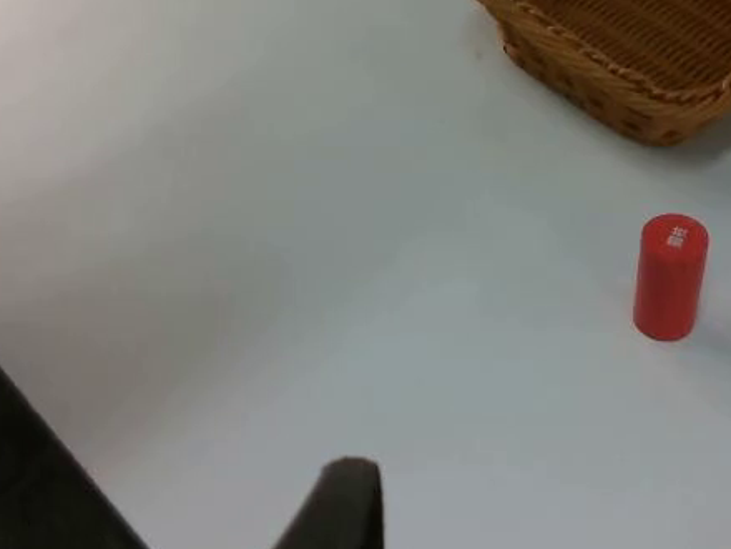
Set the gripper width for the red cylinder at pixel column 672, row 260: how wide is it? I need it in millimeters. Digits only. 27
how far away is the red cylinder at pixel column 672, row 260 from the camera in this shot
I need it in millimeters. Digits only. 435
